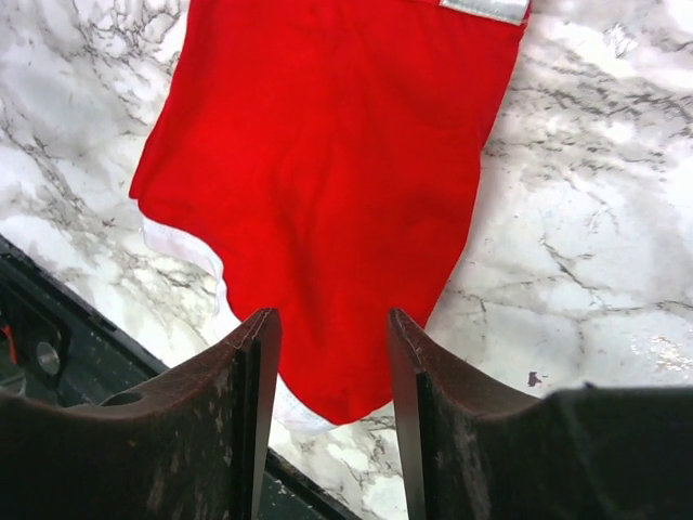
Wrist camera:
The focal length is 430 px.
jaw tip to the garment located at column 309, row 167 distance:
9.1 centimeters
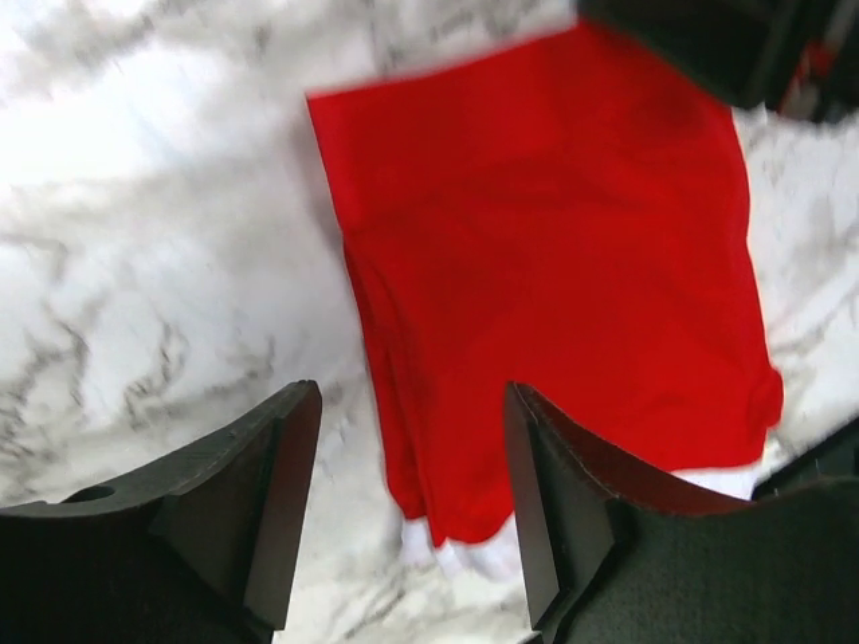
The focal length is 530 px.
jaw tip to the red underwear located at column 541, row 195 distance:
9.0 centimeters
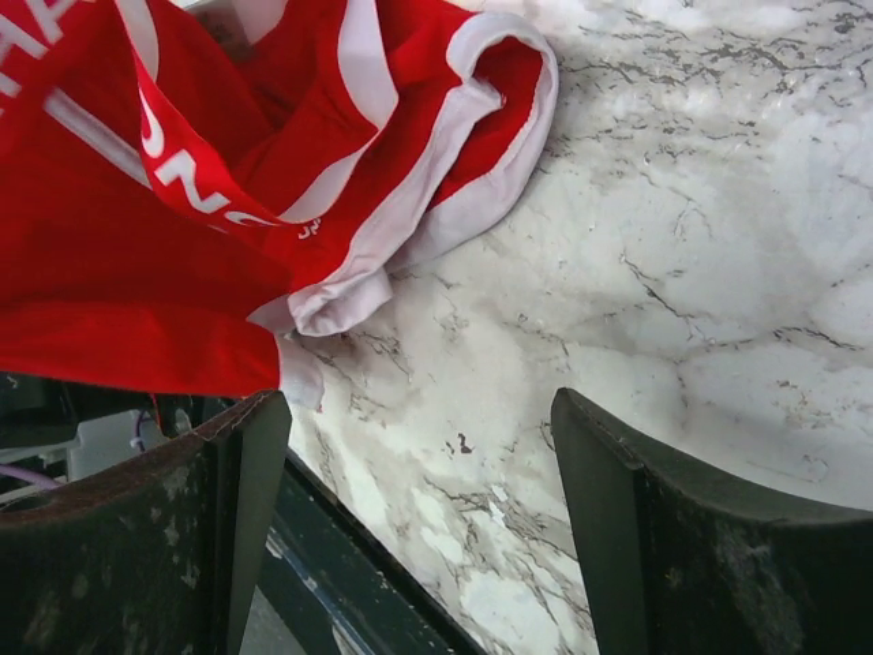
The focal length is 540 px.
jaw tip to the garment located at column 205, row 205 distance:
9.6 centimeters
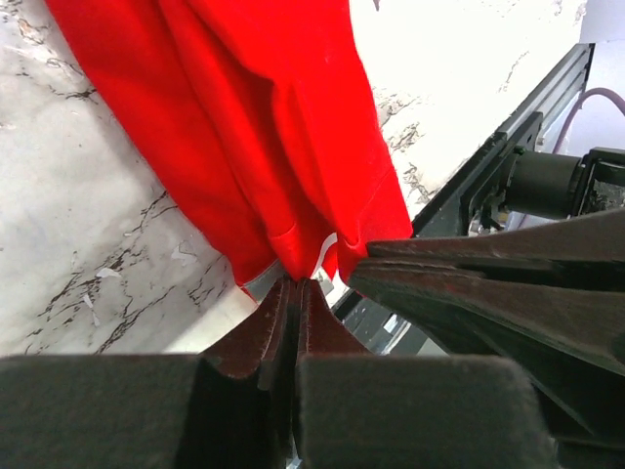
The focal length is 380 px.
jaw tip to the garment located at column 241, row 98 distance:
7.2 centimeters
